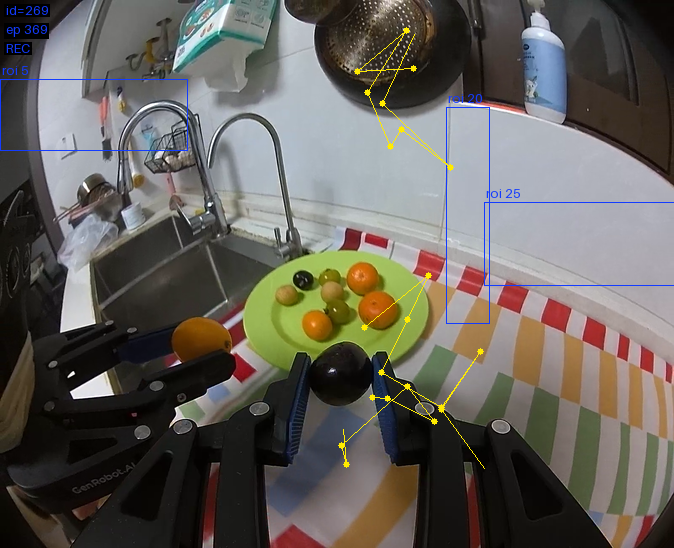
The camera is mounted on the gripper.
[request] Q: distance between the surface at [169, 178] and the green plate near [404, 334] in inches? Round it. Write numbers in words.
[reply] Forty-three inches.
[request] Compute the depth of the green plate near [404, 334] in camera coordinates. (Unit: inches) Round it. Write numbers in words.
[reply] Ten inches.
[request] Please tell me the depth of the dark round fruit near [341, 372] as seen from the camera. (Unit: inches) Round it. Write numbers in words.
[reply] Four inches.
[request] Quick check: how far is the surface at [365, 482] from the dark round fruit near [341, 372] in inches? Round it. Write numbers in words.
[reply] Five inches.
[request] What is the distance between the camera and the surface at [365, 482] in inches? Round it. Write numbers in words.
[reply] Six inches.
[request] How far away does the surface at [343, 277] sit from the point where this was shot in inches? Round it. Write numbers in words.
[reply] Fourteen inches.
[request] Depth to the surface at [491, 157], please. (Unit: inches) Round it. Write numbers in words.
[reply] Ten inches.
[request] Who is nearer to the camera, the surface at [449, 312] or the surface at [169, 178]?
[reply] The surface at [449, 312].
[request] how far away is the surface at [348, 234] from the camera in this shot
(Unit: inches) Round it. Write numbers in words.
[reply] Seventeen inches.
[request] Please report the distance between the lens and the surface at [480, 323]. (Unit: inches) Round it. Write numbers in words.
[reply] Eleven inches.
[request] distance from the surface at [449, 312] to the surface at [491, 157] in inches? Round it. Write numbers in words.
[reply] Eight inches.
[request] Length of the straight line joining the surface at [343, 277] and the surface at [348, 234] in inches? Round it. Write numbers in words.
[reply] Four inches.
